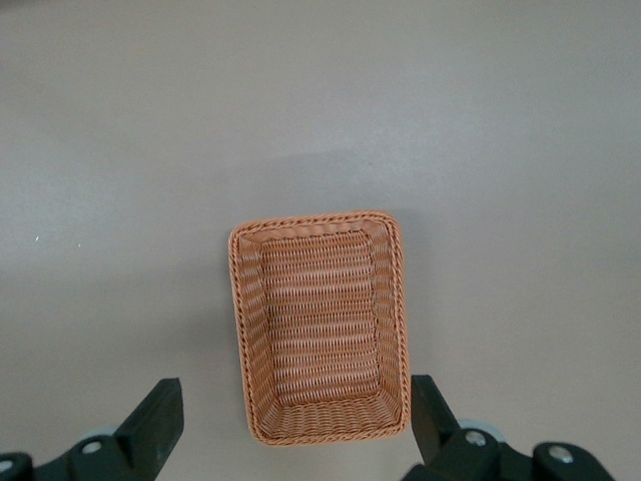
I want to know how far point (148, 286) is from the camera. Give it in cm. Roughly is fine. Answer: 61
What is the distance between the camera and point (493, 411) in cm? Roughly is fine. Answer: 63
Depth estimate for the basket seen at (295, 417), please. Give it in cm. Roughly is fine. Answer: 61
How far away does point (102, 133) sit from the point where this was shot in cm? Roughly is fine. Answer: 59
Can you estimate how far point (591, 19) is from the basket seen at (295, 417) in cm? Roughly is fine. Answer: 75
